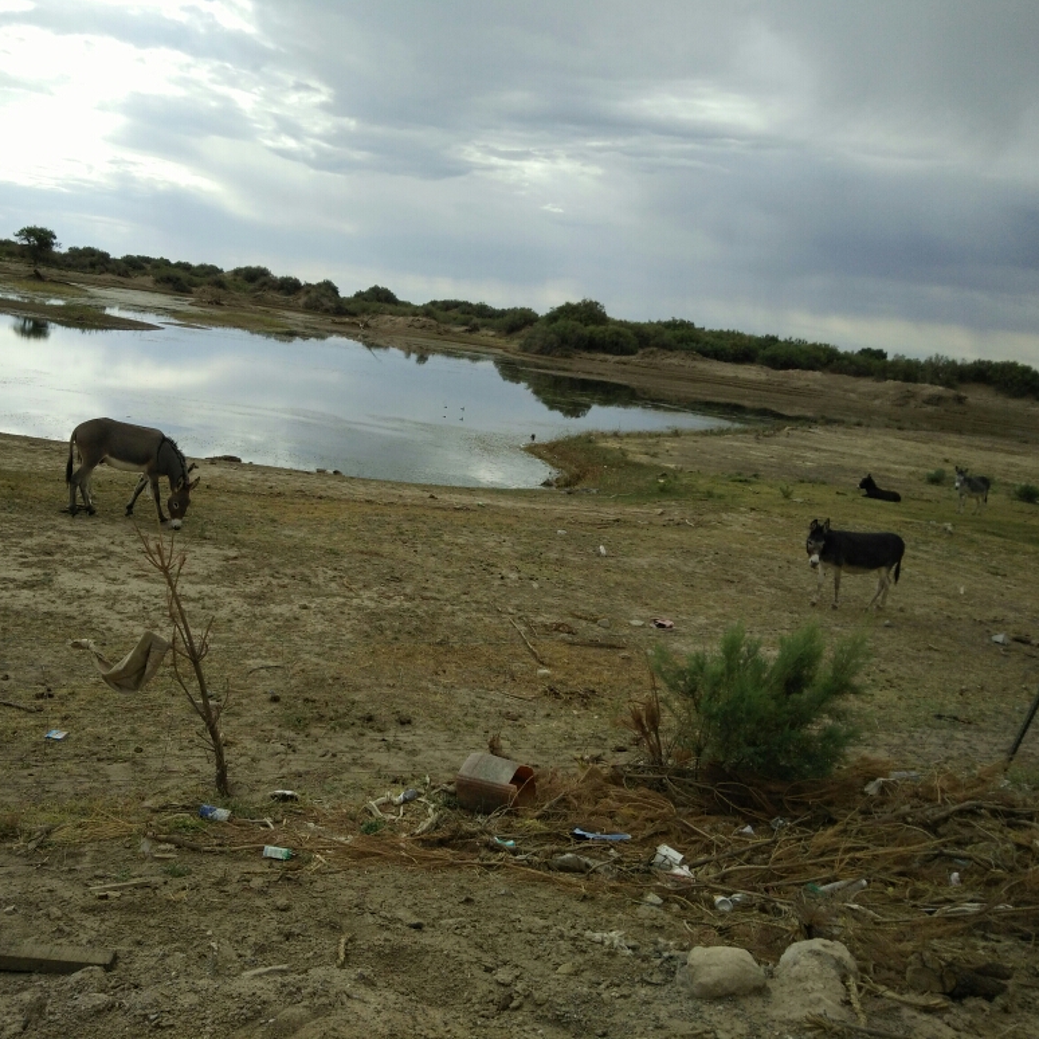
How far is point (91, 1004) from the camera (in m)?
4.277
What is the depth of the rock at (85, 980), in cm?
445.3
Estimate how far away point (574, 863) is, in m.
6.113
